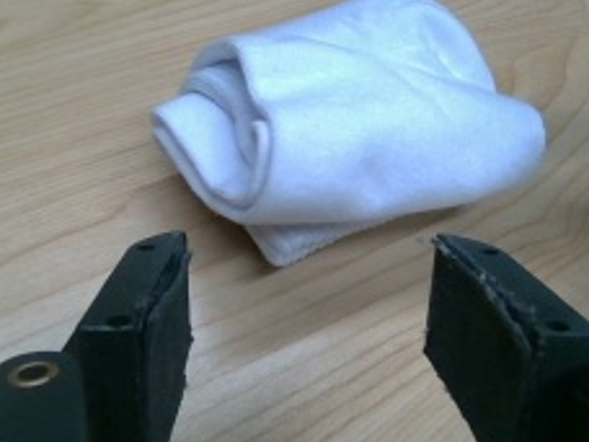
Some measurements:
Using depth, how far is the point at (179, 264) from the point at (448, 50)? In centimetres, please. Use a full sentence.
=> The Euclidean distance from the point at (179, 264) to the point at (448, 50) measures 12.2 centimetres.
Between the point at (202, 34) and the point at (293, 373), which is nearer the lens? Use a full sentence.
=> When the point at (293, 373) and the point at (202, 34) are compared by distance to the camera, the closer is the point at (293, 373).
i need the depth for the point at (179, 264)
In centimetres, please. Use a full sentence.
=> The depth of the point at (179, 264) is 8.8 centimetres.
Estimate depth: the point at (29, 117). In centimetres, please. Use a full sentence.
=> The range from the camera to the point at (29, 117) is 17.1 centimetres.
Give the depth of the point at (409, 50) relative to the camera. In centimetres, please. Use a full sentence.
=> From the viewpoint of this photo, the point at (409, 50) is 16.3 centimetres away.
